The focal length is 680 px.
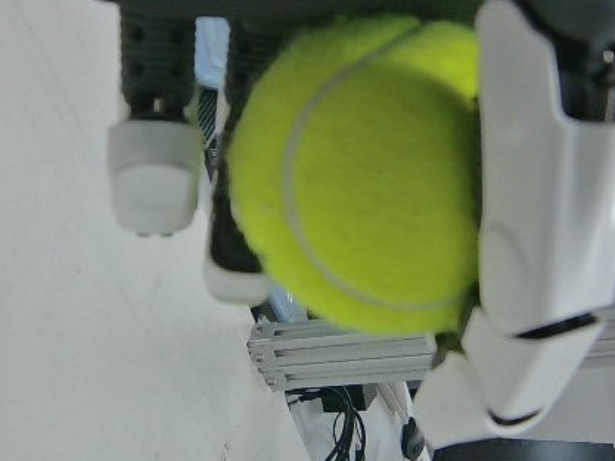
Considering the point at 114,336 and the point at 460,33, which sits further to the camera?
the point at 114,336

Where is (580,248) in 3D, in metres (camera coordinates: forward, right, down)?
(0.089, 0.035, 0.002)

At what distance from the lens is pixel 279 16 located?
10.5cm

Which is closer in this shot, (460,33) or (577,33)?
(577,33)

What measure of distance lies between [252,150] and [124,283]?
1.343 feet

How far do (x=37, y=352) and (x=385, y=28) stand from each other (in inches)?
14.32

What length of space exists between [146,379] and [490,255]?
450mm

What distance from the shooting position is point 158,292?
1.770 ft

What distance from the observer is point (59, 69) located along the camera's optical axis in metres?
0.457

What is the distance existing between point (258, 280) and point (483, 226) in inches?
3.07

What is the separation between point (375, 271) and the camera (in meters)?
0.108

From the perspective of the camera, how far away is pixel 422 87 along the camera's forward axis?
10.1cm

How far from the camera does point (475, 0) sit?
0.323 feet

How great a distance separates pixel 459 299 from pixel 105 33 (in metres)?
0.474

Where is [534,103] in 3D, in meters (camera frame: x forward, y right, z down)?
(0.082, 0.027, -0.015)

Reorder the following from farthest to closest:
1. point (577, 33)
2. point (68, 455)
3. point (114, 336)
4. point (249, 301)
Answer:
point (114, 336)
point (68, 455)
point (249, 301)
point (577, 33)

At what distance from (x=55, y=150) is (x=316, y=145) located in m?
0.381

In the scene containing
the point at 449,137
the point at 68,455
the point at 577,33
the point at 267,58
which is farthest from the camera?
the point at 68,455

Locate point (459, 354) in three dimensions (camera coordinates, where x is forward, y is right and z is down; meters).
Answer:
(0.112, 0.025, 0.020)

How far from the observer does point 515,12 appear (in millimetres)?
79

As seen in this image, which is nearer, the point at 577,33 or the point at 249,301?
the point at 577,33

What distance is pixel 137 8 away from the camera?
10.1 cm

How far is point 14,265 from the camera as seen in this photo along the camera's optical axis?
1.297 feet
